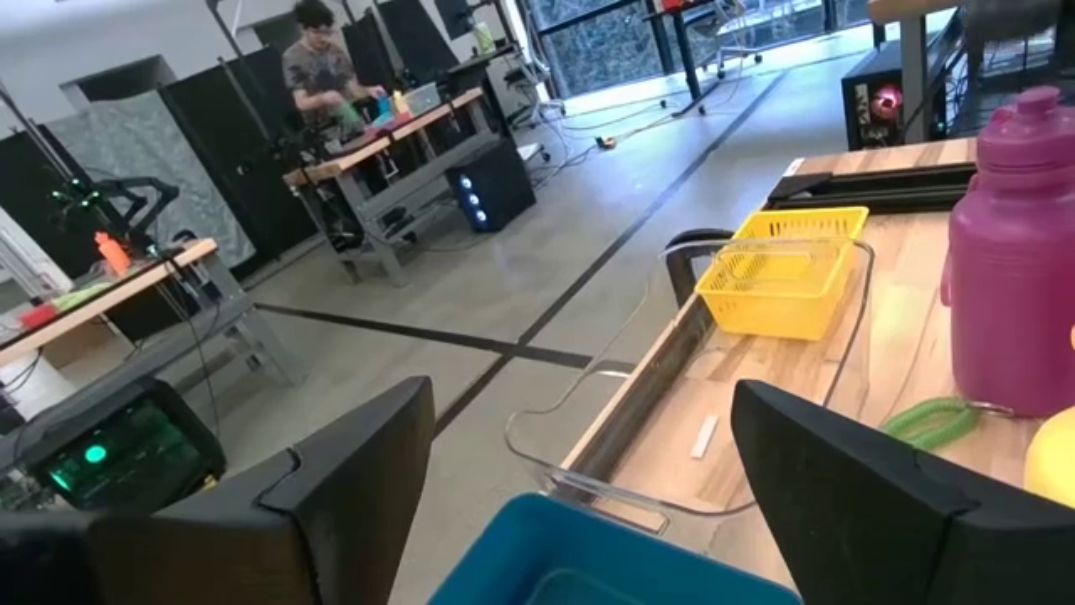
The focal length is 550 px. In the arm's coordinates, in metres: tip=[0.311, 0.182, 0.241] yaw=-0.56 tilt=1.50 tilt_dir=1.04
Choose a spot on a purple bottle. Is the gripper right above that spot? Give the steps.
Purple bottle: at (1010, 269)
Spot straight below the gripper: below the image
Gap right in the image ≈ 0.214 m
Gap up in the image ≈ 0.187 m
Image right, in the arm's axes = (cos(yaw), sin(yaw)) = (cos(-0.56), sin(-0.56)) = (0.847, -0.531)
Image up, in the arm's axes = (-sin(yaw), cos(yaw)) = (0.531, 0.847)
Move = gap right * image right + gap up * image up = 0.214 * (0.847, -0.531) + 0.187 * (0.531, 0.847) = (0.281, 0.045) m
New position = tip + move = (0.311, 0.182) + (0.281, 0.045) = (0.592, 0.227) m
Distance to move = sqrt(0.281^2 + 0.045^2) = 0.285 m
Lined up (within 0.02 m)? 0.285 >= 0.02, so no
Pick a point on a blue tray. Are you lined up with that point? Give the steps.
Blue tray: at (555, 555)
Spot straight below the gripper: below the image
Gap right in the image ≈ -0.087 m
Gap up in the image ≈ 0.166 m
Image right, in the arm's axes = (cos(yaw), sin(yaw)) = (cos(-0.56), sin(-0.56)) = (0.847, -0.531)
Image up, in the arm's axes = (-sin(yaw), cos(yaw)) = (0.531, 0.847)
Move = gap right * image right + gap up * image up = -0.087 * (0.847, -0.531) + 0.166 * (0.531, 0.847) = (0.014, 0.187) m
New position = tip + move = (0.311, 0.182) + (0.014, 0.187) = (0.325, 0.369) m
Distance to move = sqrt(0.014^2 + 0.187^2) = 0.188 m
Lined up (within 0.02 m)? 0.188 >= 0.02, so no
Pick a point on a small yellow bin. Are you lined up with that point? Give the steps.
Small yellow bin: at (778, 308)
Spot straight below the gripper: below the image
Gap right in the image ≈ 0.132 m
Gap up in the image ≈ 0.337 m
Image right, in the arm's axes = (cos(yaw), sin(yaw)) = (cos(-0.56), sin(-0.56)) = (0.847, -0.531)
Image up, in the arm's axes = (-sin(yaw), cos(yaw)) = (0.531, 0.847)
Move = gap right * image right + gap up * image up = 0.132 * (0.847, -0.531) + 0.337 * (0.531, 0.847) = (0.291, 0.215) m
New position = tip + move = (0.311, 0.182) + (0.291, 0.215) = (0.602, 0.397) m
Distance to move = sqrt(0.291^2 + 0.215^2) = 0.362 m
Lined up (within 0.02 m)? 0.362 >= 0.02, so no
